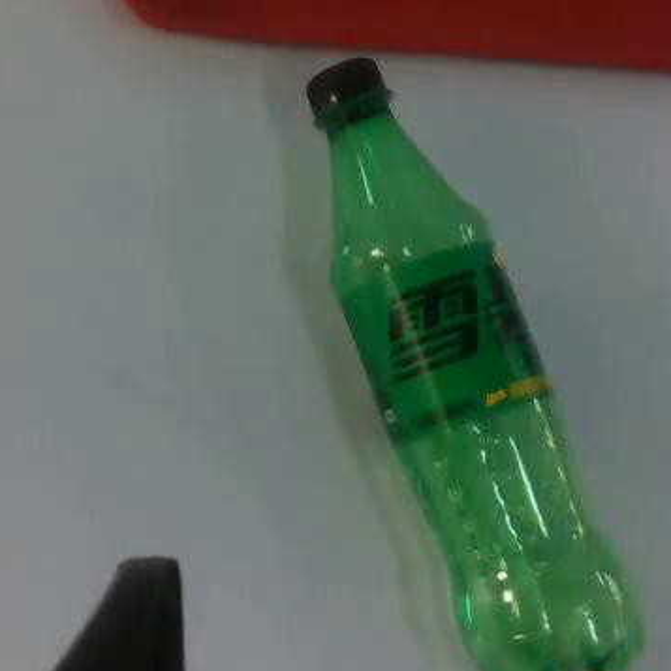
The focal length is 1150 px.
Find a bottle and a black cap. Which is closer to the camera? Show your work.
Bottle: pixel (542, 600), depth ≈ 39.8 cm
Black cap: pixel (354, 78), depth ≈ 44.1 cm
Comparison: 39.8 < 44.1
Closer: bottle
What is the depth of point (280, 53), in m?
0.480
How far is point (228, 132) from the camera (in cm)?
46.3
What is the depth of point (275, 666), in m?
0.411
